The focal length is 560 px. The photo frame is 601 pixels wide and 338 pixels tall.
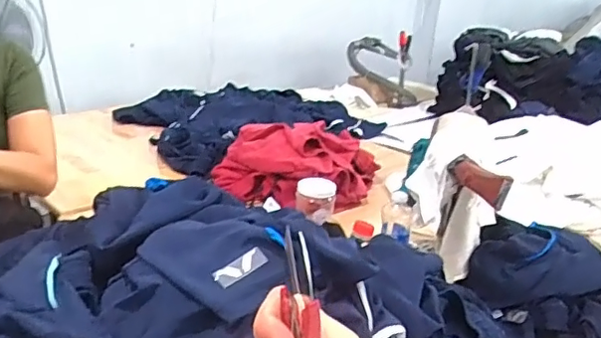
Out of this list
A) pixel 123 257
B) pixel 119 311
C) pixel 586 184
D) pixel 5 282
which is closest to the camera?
pixel 119 311

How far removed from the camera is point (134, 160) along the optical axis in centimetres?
171.6

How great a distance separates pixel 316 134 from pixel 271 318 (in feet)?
4.34

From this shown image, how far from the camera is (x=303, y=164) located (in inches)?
56.74

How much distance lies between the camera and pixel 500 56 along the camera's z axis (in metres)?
2.29

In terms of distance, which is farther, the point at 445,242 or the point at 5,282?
the point at 445,242

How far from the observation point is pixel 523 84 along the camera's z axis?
229.1 cm

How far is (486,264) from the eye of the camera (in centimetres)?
107.5

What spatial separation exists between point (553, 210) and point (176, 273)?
1238 millimetres

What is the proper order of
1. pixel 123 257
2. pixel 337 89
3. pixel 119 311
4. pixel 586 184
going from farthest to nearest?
pixel 337 89 → pixel 586 184 → pixel 123 257 → pixel 119 311

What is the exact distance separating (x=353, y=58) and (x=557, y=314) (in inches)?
64.80

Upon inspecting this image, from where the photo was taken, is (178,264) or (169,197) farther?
(169,197)

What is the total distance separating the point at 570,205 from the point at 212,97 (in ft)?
4.10

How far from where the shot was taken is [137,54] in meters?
2.64

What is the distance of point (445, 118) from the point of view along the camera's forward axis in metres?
1.13

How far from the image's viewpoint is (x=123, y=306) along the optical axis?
1.986 feet

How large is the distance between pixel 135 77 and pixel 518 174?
183.1 centimetres

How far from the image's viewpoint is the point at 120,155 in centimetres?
172.7

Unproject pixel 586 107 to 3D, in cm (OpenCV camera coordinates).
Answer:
(114.7, -24.5, 225.5)

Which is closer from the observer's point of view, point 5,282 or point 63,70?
point 5,282

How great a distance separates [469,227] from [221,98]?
1.22 m

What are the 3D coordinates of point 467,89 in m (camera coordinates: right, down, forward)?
(0.332, -0.158, 1.121)

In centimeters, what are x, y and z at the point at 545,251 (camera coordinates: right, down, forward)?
(45.7, 15.3, 104.7)
